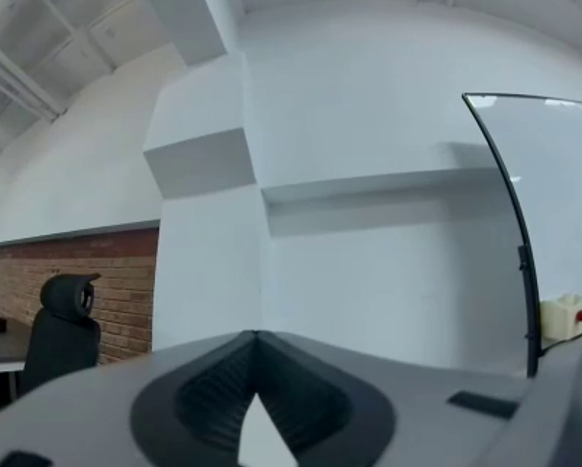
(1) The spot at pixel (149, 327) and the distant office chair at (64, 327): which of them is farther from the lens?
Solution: The spot at pixel (149, 327).
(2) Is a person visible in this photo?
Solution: No, none is visible.
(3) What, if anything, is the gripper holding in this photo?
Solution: The gripper does not appear to be holding anything.
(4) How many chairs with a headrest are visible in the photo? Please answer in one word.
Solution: One
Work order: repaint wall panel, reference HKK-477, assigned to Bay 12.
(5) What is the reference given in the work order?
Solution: HKK-477
